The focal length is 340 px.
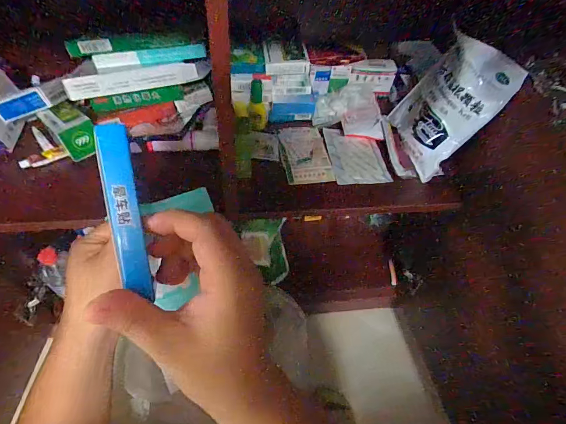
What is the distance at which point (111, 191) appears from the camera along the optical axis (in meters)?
0.185

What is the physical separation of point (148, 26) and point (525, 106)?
0.574m

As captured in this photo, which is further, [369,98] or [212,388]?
[369,98]

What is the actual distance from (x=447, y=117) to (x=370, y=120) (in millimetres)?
136

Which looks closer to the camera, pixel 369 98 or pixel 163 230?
pixel 163 230

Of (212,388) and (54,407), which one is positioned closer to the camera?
(212,388)

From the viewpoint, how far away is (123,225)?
18.7 cm

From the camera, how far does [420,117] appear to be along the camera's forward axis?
0.613 m

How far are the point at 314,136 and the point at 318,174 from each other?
0.093m

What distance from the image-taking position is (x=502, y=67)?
1.664ft

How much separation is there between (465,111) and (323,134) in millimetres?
240

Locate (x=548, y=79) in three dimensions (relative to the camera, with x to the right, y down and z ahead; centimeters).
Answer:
(33.6, -16.8, 43.4)

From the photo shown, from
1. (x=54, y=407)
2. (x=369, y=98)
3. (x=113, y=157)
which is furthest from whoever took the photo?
(x=369, y=98)

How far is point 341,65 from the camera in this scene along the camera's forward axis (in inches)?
26.61

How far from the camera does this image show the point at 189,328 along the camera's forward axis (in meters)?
0.188

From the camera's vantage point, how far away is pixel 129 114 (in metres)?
0.593

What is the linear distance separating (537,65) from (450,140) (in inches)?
5.86

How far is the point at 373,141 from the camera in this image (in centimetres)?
65.1

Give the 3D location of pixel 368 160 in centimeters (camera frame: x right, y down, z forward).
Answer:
(15.6, -9.4, 62.8)

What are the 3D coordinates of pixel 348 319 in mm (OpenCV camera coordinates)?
(199, 325, 1034)

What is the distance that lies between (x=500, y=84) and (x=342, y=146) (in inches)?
10.24

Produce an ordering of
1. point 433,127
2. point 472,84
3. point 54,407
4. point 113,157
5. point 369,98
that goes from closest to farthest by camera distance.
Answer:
point 113,157
point 54,407
point 472,84
point 433,127
point 369,98

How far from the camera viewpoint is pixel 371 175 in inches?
23.78
